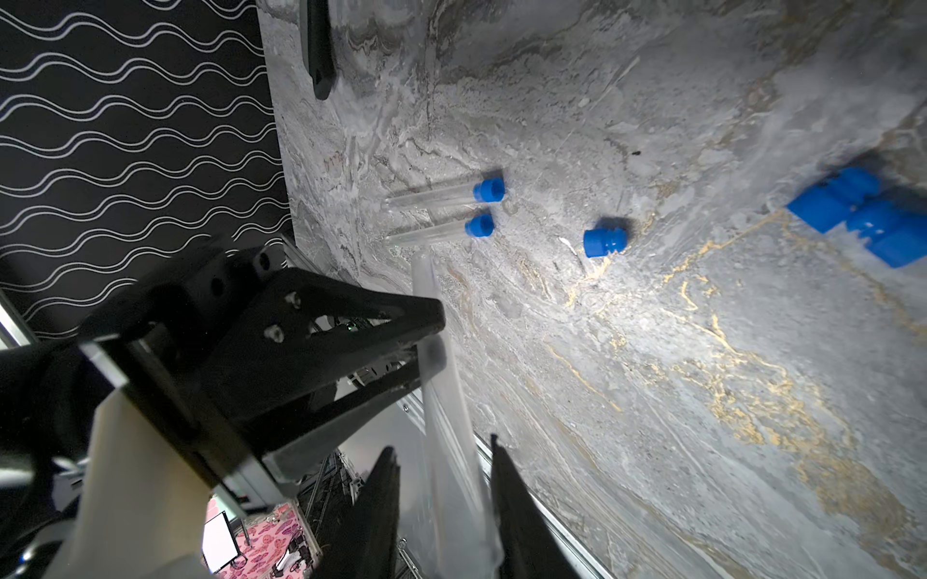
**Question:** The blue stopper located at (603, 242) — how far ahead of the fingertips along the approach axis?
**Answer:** I'd say 114 millimeters.

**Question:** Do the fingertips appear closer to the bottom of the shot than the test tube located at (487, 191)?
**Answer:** Yes.

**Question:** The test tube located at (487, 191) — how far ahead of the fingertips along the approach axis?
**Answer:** I'd say 177 millimeters.

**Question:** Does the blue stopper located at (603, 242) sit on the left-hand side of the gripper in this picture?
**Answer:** no

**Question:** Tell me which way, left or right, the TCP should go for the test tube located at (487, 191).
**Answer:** Right, no doubt.

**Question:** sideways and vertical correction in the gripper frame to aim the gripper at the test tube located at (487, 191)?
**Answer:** It's 25 millimeters to the right and 38 millimeters up in the gripper's frame.

